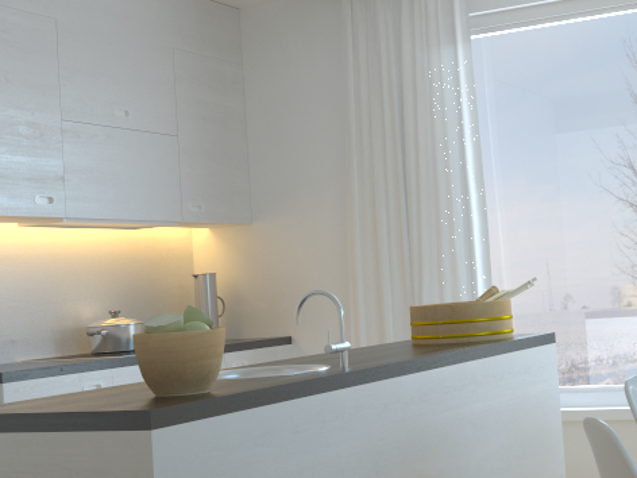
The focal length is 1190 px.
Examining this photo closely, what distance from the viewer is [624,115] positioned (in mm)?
5448

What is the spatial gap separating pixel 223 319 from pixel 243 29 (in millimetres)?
1550

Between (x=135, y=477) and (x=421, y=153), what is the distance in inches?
141

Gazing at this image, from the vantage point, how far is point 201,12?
20.1 ft

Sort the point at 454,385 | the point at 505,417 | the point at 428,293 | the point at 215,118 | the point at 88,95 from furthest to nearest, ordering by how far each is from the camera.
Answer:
the point at 215,118 > the point at 428,293 > the point at 88,95 > the point at 505,417 > the point at 454,385

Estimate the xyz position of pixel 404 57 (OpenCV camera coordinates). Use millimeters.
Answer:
(421, -891, 5835)

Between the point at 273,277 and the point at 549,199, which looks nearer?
the point at 549,199

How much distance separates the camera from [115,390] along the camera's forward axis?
3.02 meters

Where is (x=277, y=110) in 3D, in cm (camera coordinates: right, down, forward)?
(-21, -68, 630)

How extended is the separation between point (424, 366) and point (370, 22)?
290 centimetres

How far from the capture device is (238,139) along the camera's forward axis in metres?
6.32

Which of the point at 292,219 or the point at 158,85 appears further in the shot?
the point at 292,219

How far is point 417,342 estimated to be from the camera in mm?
4305

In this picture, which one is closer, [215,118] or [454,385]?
[454,385]

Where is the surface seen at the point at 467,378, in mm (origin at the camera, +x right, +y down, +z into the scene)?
(466, 436, 3714)

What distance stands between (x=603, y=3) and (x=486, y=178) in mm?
1011

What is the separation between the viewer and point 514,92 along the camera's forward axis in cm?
573

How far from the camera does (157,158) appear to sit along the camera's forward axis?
18.8ft

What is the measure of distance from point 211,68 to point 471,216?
1.57 m

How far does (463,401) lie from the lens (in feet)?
12.1

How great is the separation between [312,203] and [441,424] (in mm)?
2790

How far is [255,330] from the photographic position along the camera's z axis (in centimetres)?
636

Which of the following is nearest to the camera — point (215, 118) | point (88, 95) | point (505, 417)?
point (505, 417)
